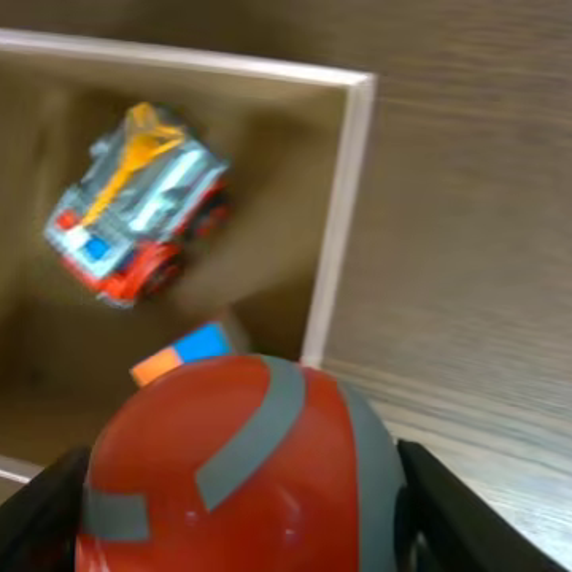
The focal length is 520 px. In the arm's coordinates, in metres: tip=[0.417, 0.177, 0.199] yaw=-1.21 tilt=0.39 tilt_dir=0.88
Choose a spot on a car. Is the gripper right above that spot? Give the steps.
Car: at (145, 204)
Where the gripper would land: (229, 473)
Gap right in the picture ≈ -0.069 m
Gap up in the picture ≈ 0.058 m
Picture right, in the arm's axes = (cos(yaw), sin(yaw)) = (cos(-1.21), sin(-1.21)) = (0.353, -0.936)
Picture up, in the arm's axes = (-sin(yaw), cos(yaw)) = (0.936, 0.353)
Move = gap right · picture right + gap up · picture up = -0.069 · (0.353, -0.936) + 0.058 · (0.936, 0.353) = (0.030, 0.085) m
New position = tip + move = (0.417, 0.177) + (0.030, 0.085) = (0.447, 0.262) m
Length of the move = √(0.030² + 0.085²) = 0.090 m
Lined up (within 0.02 m)? 0.090 ≥ 0.02, so no
